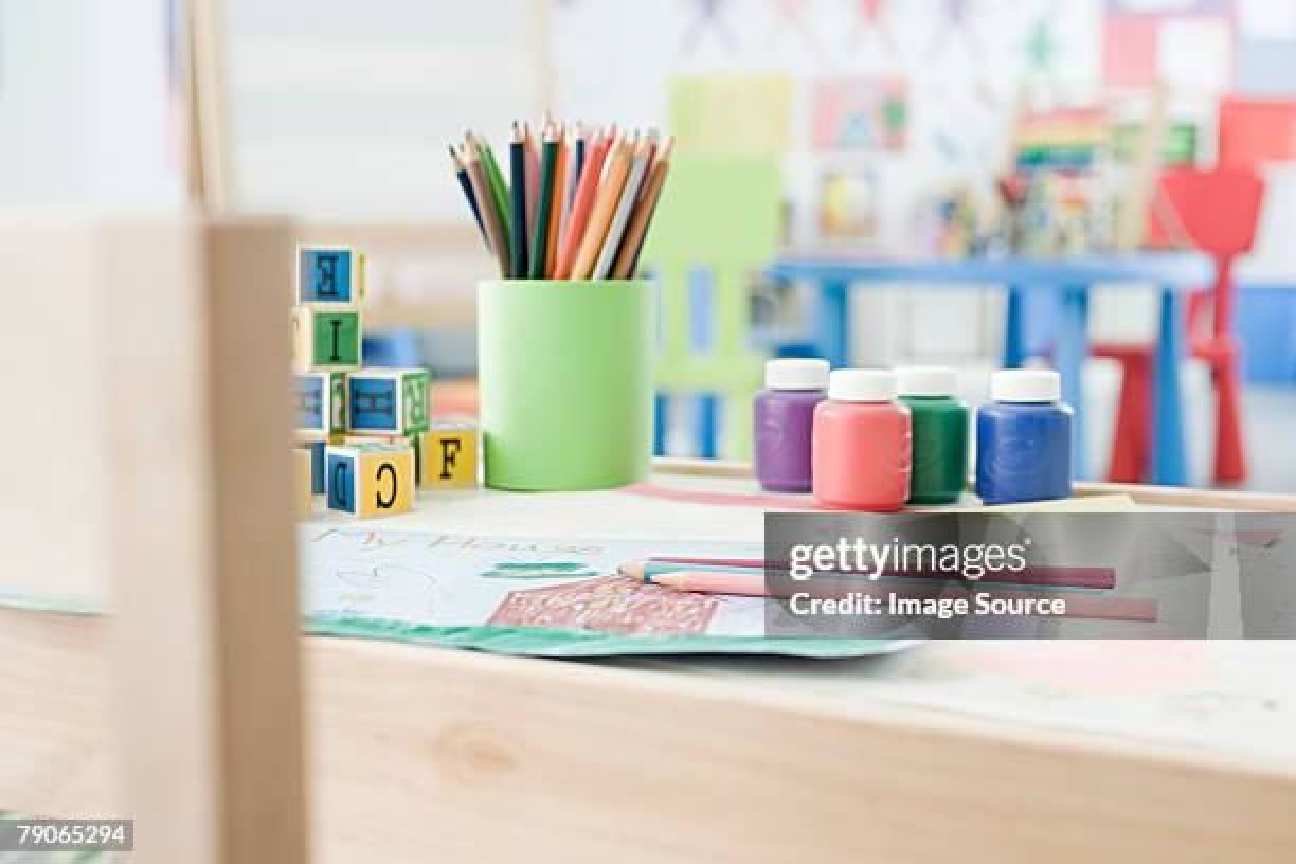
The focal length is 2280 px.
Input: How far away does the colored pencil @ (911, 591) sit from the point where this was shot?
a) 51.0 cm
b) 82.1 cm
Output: b) 82.1 cm
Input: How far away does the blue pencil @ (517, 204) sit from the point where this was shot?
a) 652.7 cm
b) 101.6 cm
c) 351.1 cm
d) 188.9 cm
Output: b) 101.6 cm
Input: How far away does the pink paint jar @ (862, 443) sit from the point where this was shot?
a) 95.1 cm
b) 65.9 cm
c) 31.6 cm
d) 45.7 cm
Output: a) 95.1 cm
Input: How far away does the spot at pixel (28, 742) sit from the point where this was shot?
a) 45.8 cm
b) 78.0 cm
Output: b) 78.0 cm
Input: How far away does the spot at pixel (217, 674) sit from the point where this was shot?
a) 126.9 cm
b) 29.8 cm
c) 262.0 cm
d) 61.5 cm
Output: d) 61.5 cm
